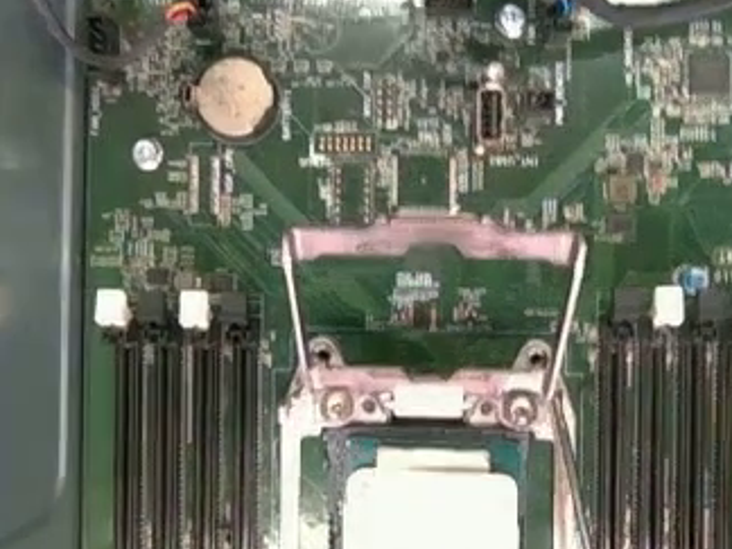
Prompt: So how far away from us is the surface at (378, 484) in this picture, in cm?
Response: 22.4 cm

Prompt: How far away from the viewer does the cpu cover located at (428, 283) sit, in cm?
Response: 23.2 cm

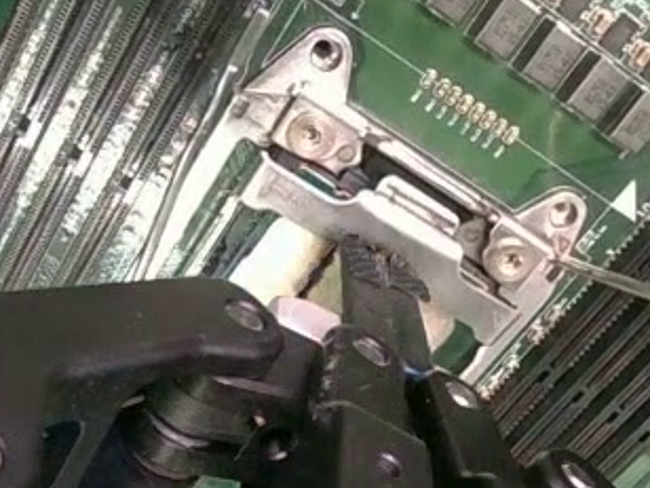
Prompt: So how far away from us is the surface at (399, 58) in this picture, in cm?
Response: 15.4 cm

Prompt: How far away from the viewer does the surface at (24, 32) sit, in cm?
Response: 14.8 cm

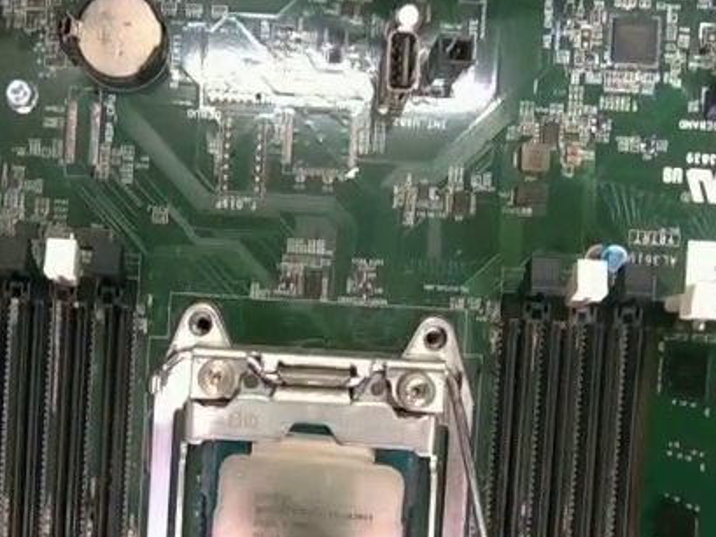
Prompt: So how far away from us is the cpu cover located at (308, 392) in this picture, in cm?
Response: 15.8 cm

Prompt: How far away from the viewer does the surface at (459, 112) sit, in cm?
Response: 17.4 cm

